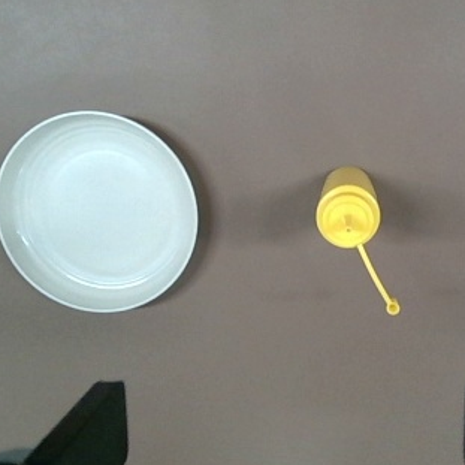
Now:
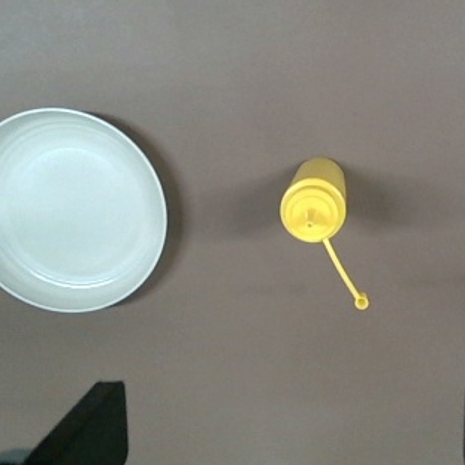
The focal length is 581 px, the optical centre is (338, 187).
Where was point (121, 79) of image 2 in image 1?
[158, 85]
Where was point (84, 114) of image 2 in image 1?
[120, 117]
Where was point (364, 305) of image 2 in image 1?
[395, 311]
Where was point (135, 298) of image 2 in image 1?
[164, 299]
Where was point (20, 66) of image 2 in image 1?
[59, 70]
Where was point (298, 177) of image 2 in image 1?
[330, 184]
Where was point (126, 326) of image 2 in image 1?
[153, 327]
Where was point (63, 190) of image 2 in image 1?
[97, 192]
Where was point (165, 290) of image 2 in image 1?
[192, 293]
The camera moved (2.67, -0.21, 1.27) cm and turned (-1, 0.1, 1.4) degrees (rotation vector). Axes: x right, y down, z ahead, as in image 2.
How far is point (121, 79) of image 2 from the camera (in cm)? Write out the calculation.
Same point in image 1: (158, 85)
Lens distortion: small
Corrected for the turn = (158, 85) rotated by (1, -0.1, -1.4) degrees = (154, 79)
Disparity in x = 154 - 121 = 33 px
Pixels from centre = 154 - 338 = -184 px
Depth = (focal length * move right - pixels from centre * move ahead) / disparity = (581 * 2.67 - (-184) * 1.27) / 33 = (1551.27 - (-233.68)) / 33 = 1784.95 / 33 = 54.1 cm
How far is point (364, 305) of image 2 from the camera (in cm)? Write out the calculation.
Same point in image 1: (395, 311)
Lens distortion: small
Corrected for the turn = (395, 311) rotated by (1, -0.1, -1.4) degrees = (397, 299)
Disparity in x = 397 - 364 = 33 px
Pixels from centre = 397 - 338 = 59 px
Depth = (focal length * move right - pixels from centre * move ahead) / disparity = (581 * 2.67 - 59 * 1.27) / 33 = (1551.27 - 74.93) / 33 = 1476.34 / 33 = 44.7 cm
